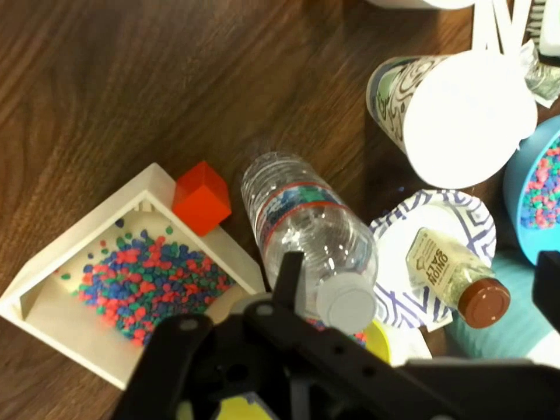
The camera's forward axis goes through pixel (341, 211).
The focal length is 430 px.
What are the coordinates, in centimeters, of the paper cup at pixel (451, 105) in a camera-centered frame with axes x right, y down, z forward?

(6.8, -6.7, 26.6)

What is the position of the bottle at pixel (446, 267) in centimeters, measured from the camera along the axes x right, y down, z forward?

(9.3, 4.9, 38.2)

